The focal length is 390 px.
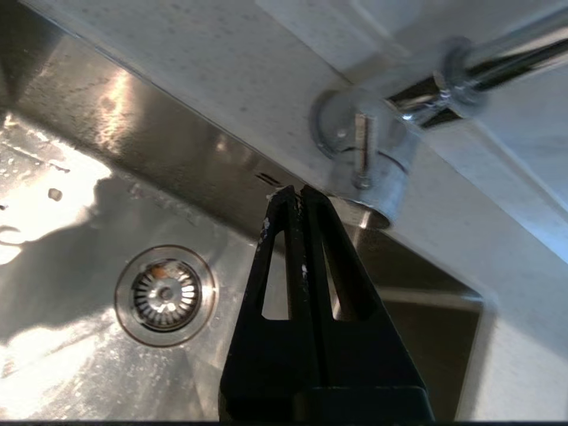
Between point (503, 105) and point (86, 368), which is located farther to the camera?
point (86, 368)

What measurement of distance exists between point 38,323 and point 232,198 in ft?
0.775

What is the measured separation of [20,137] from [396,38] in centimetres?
36.5

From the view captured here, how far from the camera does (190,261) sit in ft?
1.547

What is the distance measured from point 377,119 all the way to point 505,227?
0.893ft

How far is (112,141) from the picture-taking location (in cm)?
35.7

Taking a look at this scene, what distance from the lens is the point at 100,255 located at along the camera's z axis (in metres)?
0.419

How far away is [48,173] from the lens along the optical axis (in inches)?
15.53

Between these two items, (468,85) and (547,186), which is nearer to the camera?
(468,85)

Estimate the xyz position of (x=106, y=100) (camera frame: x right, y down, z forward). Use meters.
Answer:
(-0.128, -0.081, 0.274)

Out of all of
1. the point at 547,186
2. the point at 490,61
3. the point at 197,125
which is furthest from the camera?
the point at 547,186

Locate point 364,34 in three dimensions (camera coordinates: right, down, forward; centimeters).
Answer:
(5.3, -11.8, 25.8)

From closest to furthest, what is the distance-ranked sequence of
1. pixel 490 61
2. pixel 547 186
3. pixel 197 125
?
1. pixel 490 61
2. pixel 197 125
3. pixel 547 186

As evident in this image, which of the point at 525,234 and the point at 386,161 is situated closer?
the point at 386,161

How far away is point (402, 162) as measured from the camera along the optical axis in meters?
0.214

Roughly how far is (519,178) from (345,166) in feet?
0.753

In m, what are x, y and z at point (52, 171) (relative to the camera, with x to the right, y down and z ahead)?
(-0.244, -0.044, 0.396)

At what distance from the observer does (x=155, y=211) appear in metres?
0.452

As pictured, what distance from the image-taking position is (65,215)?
0.403 meters

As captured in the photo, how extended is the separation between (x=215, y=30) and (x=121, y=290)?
30.6 centimetres

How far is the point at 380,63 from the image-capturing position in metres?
0.273

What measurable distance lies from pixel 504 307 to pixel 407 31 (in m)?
0.294

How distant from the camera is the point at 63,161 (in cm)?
40.1
